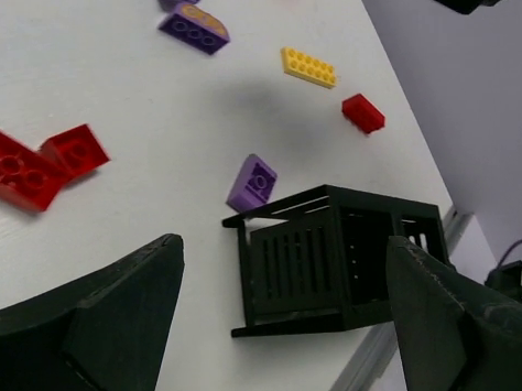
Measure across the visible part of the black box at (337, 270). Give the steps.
Real span ≈ 10.5 cm
Edge pixels: (331, 187), (342, 330)
Span in pixels = √((342 - 331)² + (330 - 187)²) = 143 px
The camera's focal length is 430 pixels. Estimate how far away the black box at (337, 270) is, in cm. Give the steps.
Depth = focal length × real span / span in pixels = 430 × 10.5 / 143 = 31.6 cm
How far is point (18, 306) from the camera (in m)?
0.082
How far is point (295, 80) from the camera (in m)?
0.555
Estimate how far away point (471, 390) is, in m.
0.075
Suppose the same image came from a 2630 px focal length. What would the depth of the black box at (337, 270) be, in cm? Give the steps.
Depth = focal length × real span / span in pixels = 2630 × 10.5 / 143 = 193.1 cm
